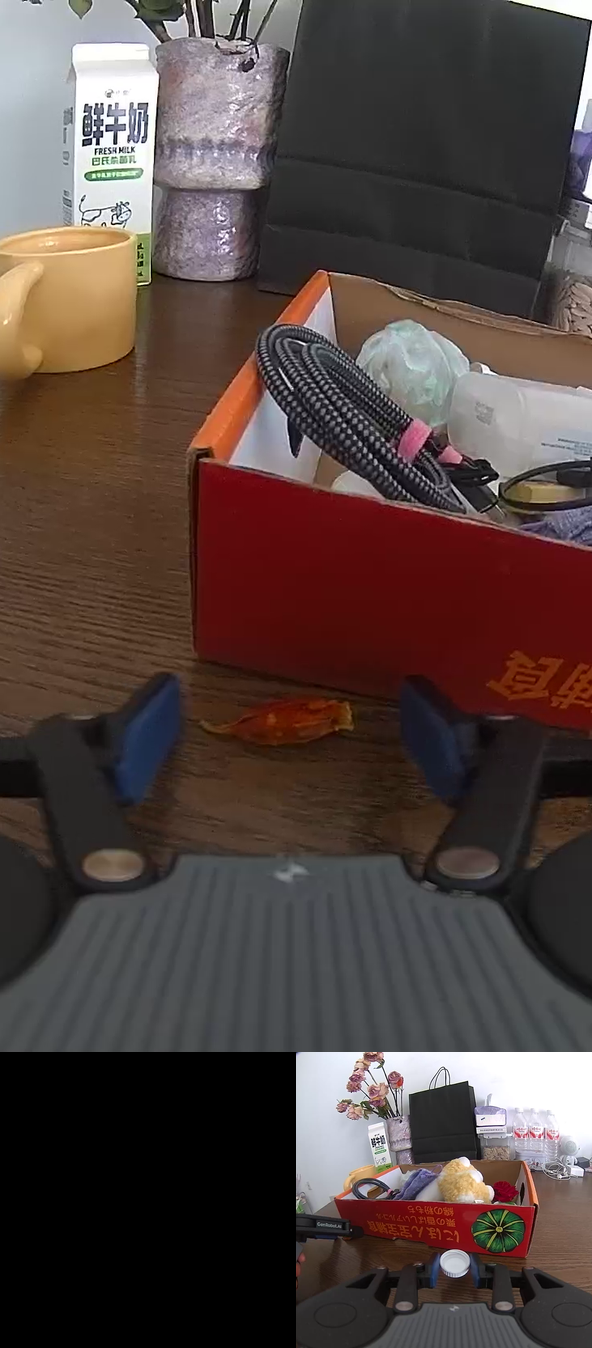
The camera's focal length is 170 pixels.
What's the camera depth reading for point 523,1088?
505 millimeters
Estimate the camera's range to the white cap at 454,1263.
130 millimeters
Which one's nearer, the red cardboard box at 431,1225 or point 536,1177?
The red cardboard box at 431,1225
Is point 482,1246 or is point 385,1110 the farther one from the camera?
Point 385,1110
